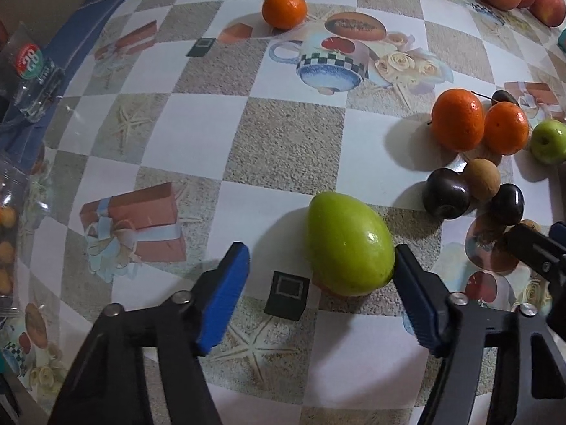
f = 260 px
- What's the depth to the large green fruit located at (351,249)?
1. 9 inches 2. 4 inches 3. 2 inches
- 2
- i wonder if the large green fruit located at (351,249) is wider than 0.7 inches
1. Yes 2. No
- 1
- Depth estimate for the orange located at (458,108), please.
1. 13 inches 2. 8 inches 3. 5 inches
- 3
